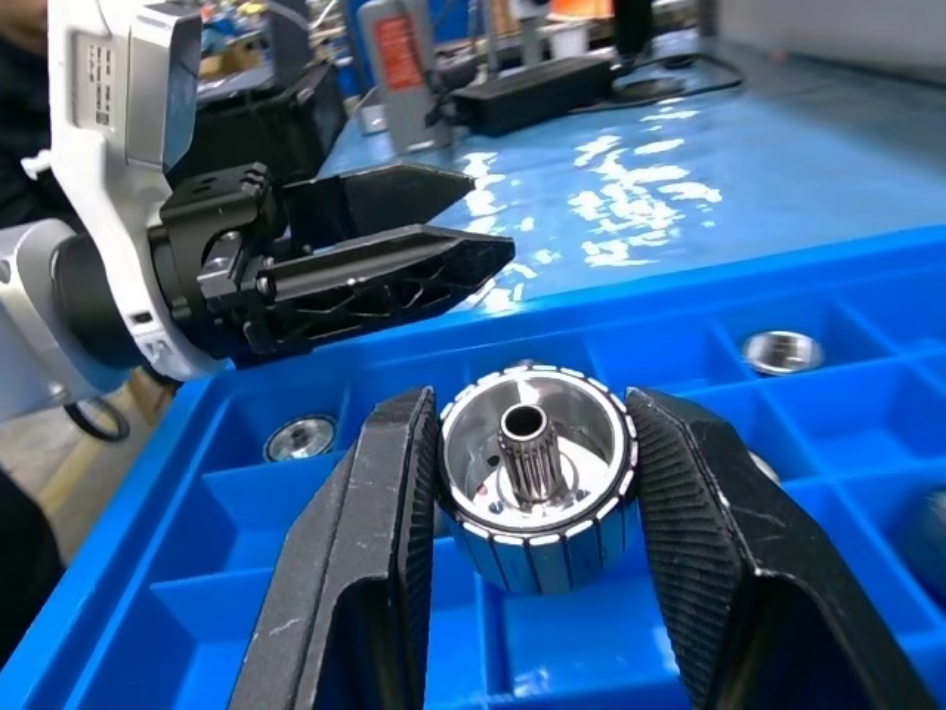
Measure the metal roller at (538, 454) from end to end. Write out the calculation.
Physical size ≈ 3.8 cm
Edge pixels: (538, 366), (538, 592)
Apparent size = 592 - 366 = 226 px
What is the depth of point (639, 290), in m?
0.23
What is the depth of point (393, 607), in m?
0.06
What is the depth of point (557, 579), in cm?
9.0
